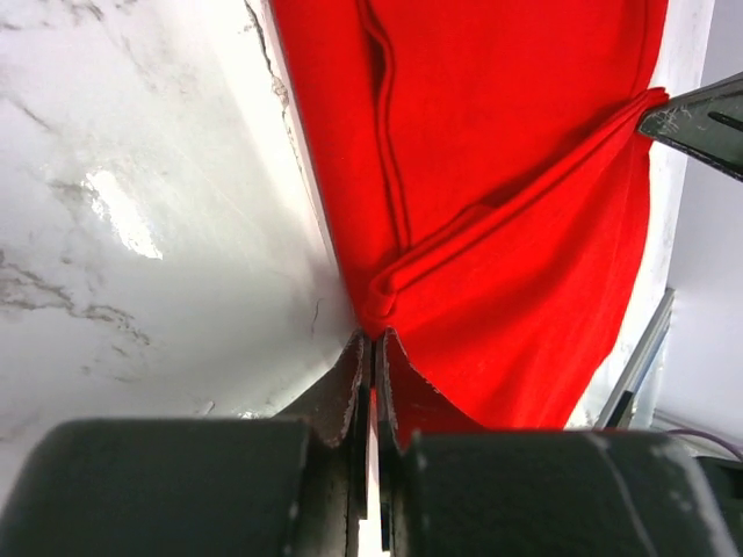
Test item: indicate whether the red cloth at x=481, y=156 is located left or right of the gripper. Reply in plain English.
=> The answer is right.
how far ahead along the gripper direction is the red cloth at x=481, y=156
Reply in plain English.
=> Still 2.6 inches.
